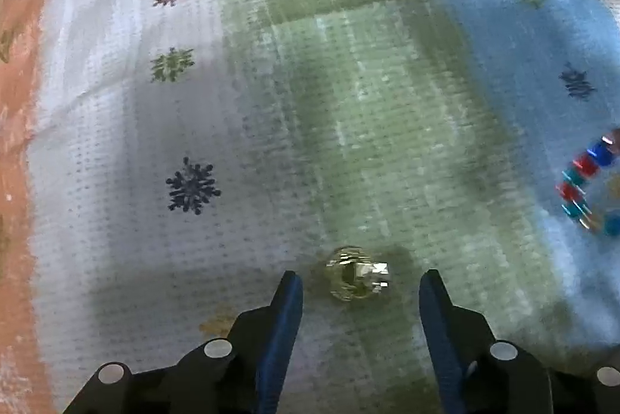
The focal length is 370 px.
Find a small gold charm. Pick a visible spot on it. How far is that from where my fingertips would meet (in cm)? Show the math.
Where the fingertips would meet: pixel (359, 288), depth ≈ 13.1 cm
Small gold charm: pixel (354, 276), depth ≈ 13.1 cm
Ahead = object depth - fingertip depth = 13.1 - 13.1 = 0.0 cm
Right of the fingertips ≈ -0.2 cm
Down from the fingertips ≈ -0.4 cm
Distance = √(ahead² + right² + down²) = √(0.0² + (-0.2)² + (-0.4)²) = 0.4 cm
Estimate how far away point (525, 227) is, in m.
0.14
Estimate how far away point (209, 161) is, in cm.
13.6
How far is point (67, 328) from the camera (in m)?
0.11
